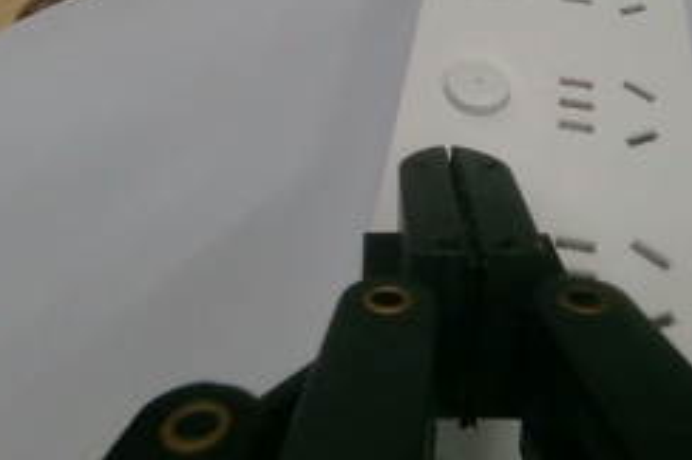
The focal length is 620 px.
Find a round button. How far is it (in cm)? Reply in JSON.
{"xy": [475, 80], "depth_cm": 13.6}
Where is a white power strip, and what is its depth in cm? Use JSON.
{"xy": [551, 75], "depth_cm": 14.1}
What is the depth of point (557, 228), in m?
0.118
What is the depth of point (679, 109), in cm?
13.6
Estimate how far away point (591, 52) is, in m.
0.145
